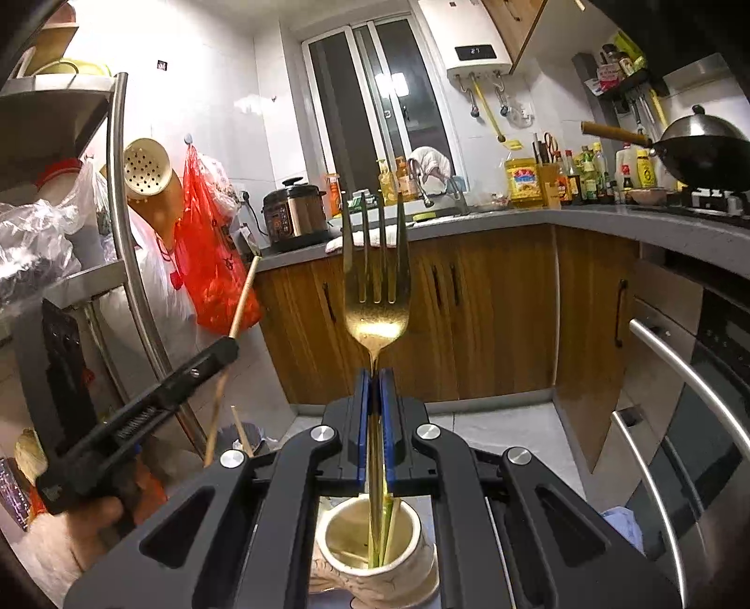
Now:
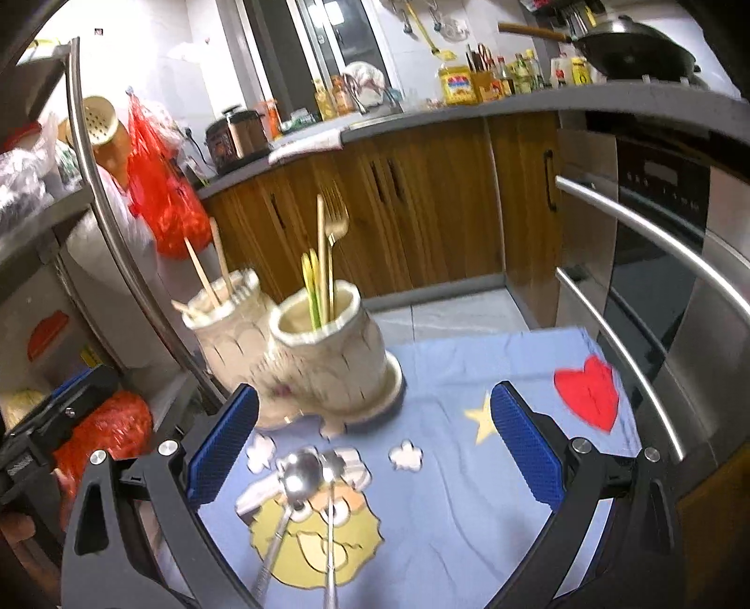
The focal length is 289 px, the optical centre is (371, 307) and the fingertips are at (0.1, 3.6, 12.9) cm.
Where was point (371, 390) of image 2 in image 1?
[408, 592]
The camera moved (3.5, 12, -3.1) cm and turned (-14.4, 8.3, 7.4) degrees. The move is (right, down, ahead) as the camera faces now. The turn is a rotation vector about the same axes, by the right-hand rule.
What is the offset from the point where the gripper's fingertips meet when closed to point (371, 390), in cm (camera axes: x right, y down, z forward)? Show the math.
In image 1: (408, 592)
Lens distortion: too large to triangulate
Depth by eye ≈ 25.0 cm
Right of the camera ≈ 0.0 cm
Down from the camera ≈ 7.4 cm
From the fingertips = (right, down, depth) - fingertips = (0.0, 7.4, 25.0) - (0.1, 3.6, 12.9) = (-0.1, 3.8, 12.1) cm
Would the fingertips close on that exact spot? no
